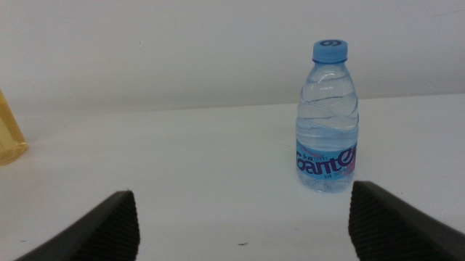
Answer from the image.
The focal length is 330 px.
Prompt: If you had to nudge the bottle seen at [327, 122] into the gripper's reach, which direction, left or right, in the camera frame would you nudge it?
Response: Left

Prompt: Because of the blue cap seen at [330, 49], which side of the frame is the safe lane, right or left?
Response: Left

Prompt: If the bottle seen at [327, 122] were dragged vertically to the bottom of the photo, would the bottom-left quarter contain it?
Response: No

